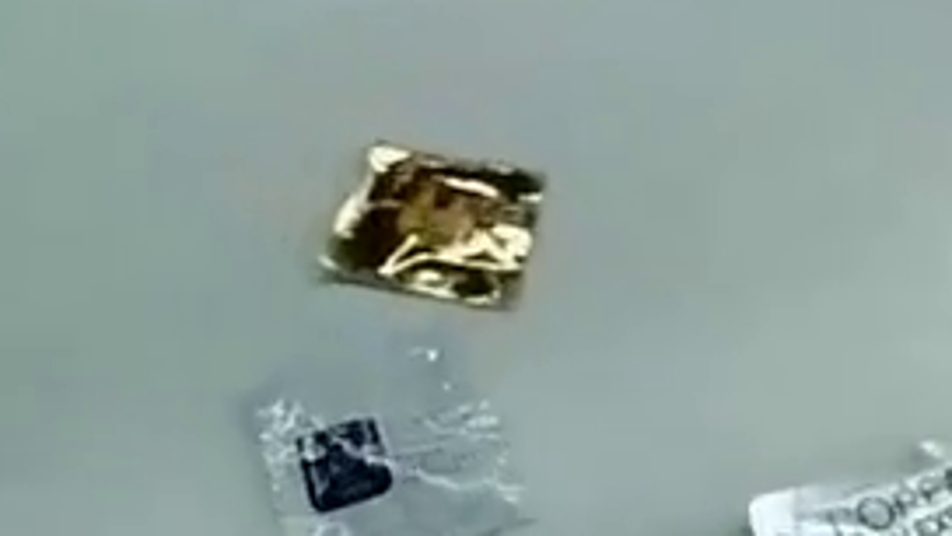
**Depth reading at the gold packet?**
0.239 meters

**From this photo, how wide is the gold packet?**
0.065 meters

